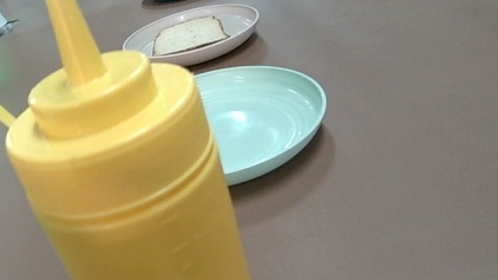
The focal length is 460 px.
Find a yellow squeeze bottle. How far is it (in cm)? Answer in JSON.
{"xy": [144, 234], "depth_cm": 12.6}
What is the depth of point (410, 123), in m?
0.37
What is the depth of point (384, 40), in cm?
52.0
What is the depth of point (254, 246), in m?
0.30
